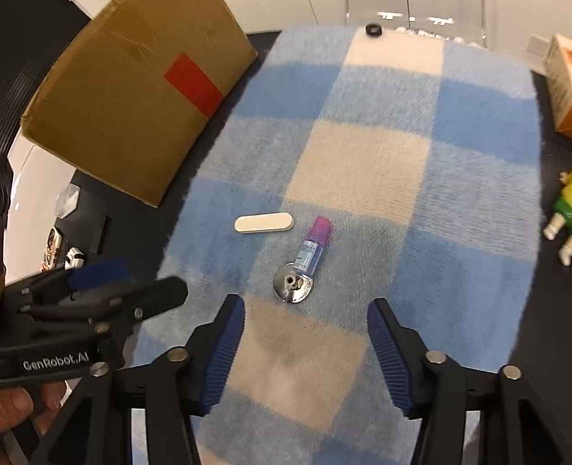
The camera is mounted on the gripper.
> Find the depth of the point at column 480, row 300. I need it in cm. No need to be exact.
19
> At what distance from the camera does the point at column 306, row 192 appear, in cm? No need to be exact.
27
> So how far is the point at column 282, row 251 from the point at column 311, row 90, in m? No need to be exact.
0.20
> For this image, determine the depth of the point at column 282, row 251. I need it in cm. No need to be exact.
26
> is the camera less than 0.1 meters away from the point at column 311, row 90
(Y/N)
N.
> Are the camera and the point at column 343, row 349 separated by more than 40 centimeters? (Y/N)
N.
